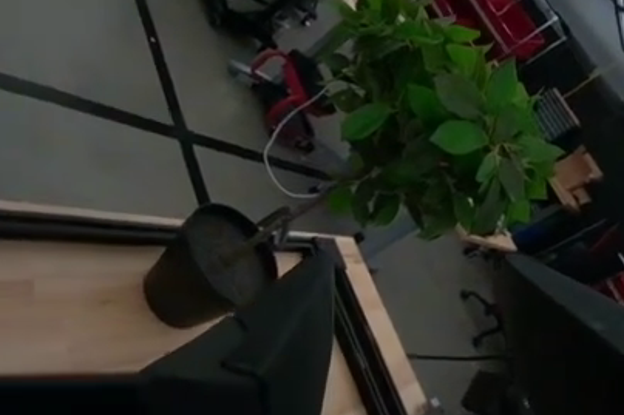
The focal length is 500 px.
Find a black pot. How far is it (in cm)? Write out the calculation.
Location: (198, 289)
Edges: (154, 314), (256, 226)
Apparent size = √((256 − 154)² + (314 − 226)²) = 135 px
True size ≈ 14.1 cm
Depth = focal length × true size ÷ apparent size = 500 × 14.1 ÷ 135 = 52.2 cm
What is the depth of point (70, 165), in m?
1.673
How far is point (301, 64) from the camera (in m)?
2.921
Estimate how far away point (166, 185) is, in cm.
198.6
